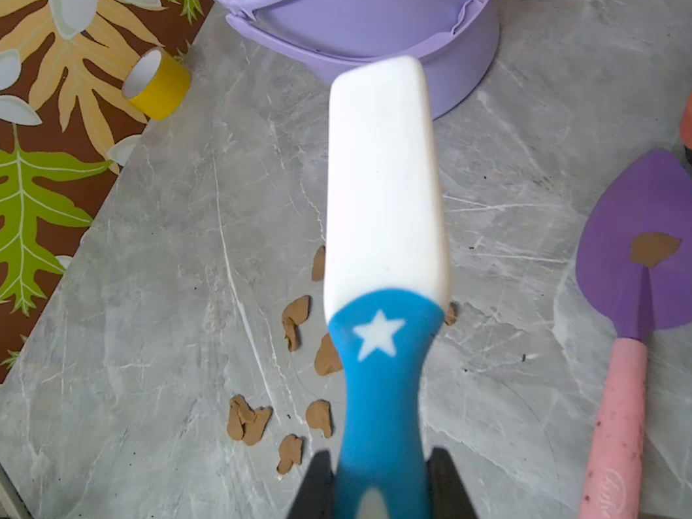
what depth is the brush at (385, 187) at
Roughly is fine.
12 cm.
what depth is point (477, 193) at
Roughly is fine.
34 cm.
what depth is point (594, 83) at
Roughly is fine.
32 cm.
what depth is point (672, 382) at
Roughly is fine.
24 cm.
